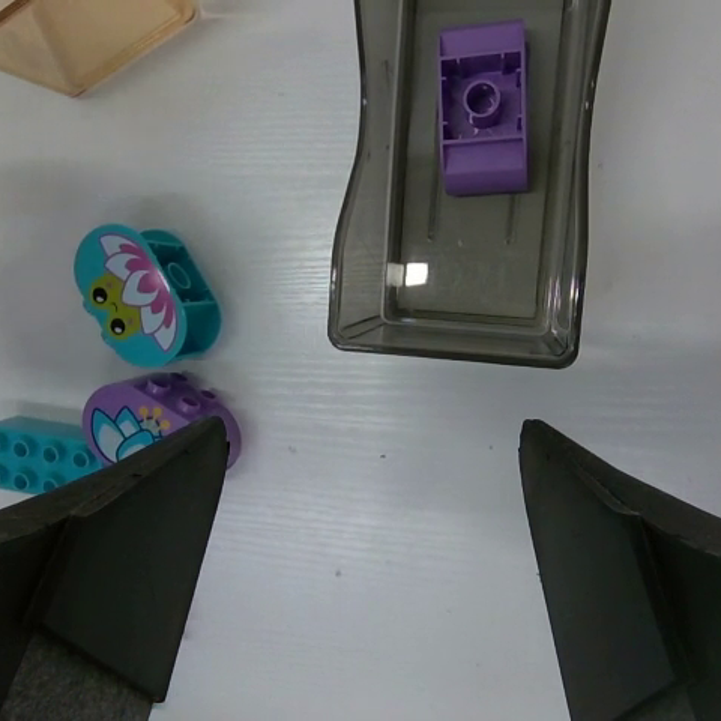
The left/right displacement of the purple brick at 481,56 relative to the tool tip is 3.6 centimeters right.
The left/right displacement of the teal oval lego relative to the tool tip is 9.6 centimeters left.
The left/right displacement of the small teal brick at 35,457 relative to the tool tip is 16.4 centimeters left.
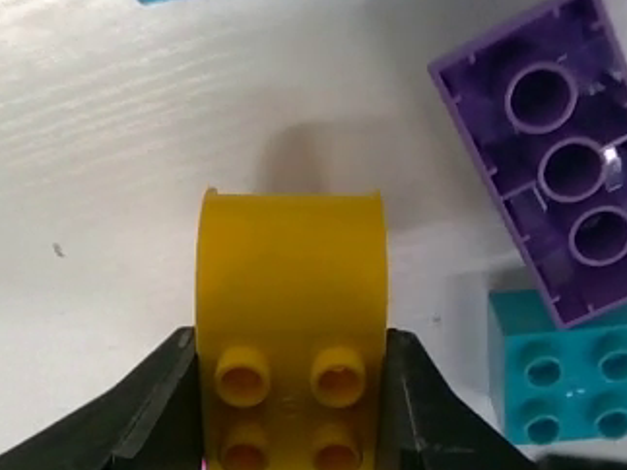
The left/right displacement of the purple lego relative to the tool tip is 5.1 centimeters right.
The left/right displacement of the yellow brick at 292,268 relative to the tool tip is 0.4 centimeters right.
